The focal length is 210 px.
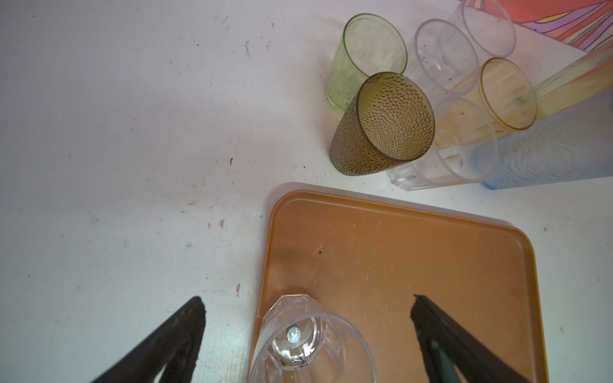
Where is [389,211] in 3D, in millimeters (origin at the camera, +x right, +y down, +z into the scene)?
(103, 27, 271)

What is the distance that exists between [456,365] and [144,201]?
0.251 meters

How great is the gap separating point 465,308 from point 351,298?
0.527 feet

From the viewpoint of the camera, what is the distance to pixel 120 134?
21.3 cm

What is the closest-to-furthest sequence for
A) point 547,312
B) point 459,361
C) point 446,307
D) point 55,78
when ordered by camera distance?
point 459,361, point 55,78, point 446,307, point 547,312

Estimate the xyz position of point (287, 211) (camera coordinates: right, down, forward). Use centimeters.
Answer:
(-2.3, 2.4, 23.7)

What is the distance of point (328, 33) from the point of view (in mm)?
302

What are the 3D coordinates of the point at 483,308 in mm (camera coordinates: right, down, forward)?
(229, 147, 281)

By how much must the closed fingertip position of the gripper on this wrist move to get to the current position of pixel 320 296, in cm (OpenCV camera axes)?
(1.4, 5.8, 13.6)

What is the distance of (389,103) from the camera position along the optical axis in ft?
0.716

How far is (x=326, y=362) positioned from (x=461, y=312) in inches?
7.49

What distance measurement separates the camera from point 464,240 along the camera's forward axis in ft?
0.961

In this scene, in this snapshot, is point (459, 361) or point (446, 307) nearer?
point (459, 361)

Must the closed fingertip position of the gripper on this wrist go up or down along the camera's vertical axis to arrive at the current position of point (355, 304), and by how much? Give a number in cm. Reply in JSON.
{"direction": "down", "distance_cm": 6.9}

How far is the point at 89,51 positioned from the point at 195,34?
0.104 m

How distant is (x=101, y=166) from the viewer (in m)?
0.204

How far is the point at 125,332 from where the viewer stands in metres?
0.186

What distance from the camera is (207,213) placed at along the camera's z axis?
0.220 metres

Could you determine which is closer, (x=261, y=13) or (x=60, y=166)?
(x=60, y=166)

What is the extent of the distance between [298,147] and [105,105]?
198 millimetres

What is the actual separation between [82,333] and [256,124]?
23.4cm

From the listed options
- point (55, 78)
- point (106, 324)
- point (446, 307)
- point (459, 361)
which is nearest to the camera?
point (459, 361)

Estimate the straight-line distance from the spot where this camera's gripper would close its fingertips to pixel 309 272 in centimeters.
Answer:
14.2

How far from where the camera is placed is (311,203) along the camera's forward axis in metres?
0.246

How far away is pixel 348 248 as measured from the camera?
248 mm

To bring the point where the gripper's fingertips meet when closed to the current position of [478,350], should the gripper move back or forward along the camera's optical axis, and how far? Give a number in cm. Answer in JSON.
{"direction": "back", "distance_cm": 3.3}

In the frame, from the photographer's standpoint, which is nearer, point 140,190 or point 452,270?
point 140,190
